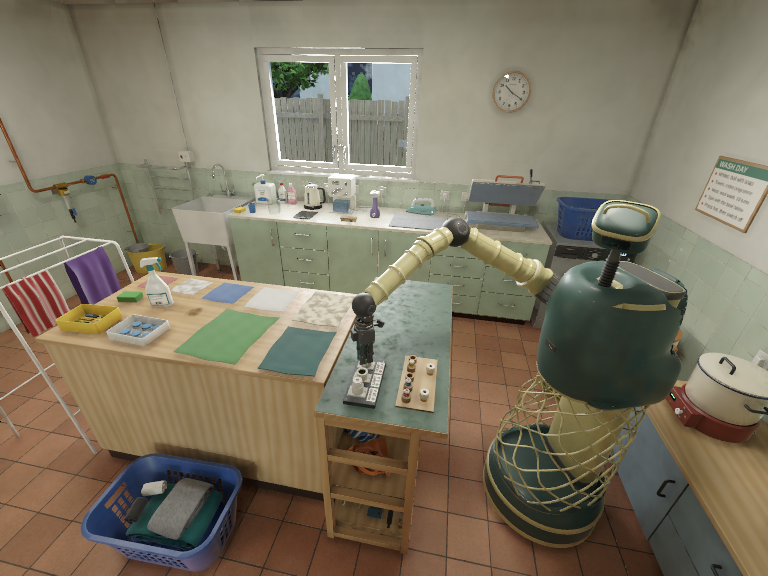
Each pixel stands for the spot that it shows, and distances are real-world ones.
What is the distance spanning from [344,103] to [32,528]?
3482 millimetres

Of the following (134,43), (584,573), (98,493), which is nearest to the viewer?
(584,573)

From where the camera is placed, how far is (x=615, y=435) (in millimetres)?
1425

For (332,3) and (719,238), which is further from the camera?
(332,3)

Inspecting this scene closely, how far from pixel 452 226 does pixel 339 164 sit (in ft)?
8.090

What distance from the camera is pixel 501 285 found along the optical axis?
10.026 ft

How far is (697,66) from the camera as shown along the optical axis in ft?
7.823

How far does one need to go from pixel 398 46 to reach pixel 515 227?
1787 millimetres

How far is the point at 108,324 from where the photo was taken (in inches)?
65.03

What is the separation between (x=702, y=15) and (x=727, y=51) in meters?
0.505

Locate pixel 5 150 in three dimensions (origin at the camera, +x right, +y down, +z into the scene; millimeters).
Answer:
(-3123, -1134, 2892)

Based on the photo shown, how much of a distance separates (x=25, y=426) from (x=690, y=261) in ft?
14.139

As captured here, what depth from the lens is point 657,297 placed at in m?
1.156

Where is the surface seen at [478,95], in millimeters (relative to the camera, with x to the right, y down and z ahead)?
(798, -1625, 2959)

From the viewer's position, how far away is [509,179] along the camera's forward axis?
3.223 m

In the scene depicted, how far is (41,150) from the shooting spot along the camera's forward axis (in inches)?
123.84

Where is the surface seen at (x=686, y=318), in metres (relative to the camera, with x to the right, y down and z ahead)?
(1.914, 0.193, 2.218)

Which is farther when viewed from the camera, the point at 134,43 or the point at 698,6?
the point at 134,43

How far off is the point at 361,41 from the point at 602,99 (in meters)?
2.022

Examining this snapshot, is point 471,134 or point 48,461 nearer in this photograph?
point 48,461

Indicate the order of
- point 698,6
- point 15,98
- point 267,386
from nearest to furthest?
point 267,386 → point 698,6 → point 15,98

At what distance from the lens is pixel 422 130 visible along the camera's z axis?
3165 mm

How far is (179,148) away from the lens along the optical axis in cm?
367.3
